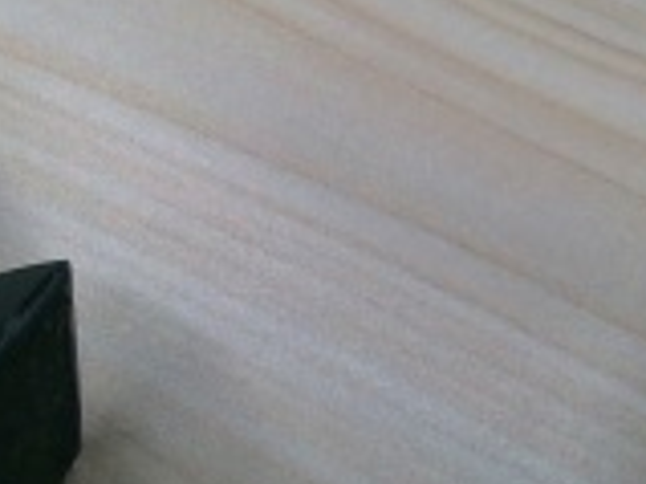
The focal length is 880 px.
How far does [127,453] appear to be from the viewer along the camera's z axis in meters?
0.104

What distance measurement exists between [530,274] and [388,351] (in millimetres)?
22

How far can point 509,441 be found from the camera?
0.105m

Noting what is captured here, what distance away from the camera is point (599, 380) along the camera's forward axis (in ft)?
0.355

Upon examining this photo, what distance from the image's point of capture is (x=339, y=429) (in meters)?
0.106

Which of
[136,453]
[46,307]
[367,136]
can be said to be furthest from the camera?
[367,136]

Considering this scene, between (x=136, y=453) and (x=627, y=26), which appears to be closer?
(x=136, y=453)

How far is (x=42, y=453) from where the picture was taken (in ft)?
0.272

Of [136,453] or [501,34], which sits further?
[501,34]

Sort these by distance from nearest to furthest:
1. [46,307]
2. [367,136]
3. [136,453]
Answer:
1. [46,307]
2. [136,453]
3. [367,136]

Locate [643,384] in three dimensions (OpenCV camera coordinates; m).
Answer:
(0.039, 0.017, 0.108)

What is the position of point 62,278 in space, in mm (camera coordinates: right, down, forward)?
(-26, 4, 87)

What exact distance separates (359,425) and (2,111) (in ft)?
0.227

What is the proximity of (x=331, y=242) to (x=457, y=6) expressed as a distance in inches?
1.82

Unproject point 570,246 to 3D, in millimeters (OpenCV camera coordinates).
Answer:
(33, 1, 117)

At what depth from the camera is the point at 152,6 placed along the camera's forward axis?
0.138 m

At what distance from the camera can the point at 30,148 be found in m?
0.125

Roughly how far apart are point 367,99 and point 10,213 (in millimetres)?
53

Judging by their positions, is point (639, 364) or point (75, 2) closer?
point (639, 364)

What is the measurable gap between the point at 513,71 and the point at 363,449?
0.062 meters

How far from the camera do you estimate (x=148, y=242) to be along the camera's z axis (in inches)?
4.65

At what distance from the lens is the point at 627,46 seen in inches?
5.26

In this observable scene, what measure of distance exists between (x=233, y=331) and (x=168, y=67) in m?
0.044
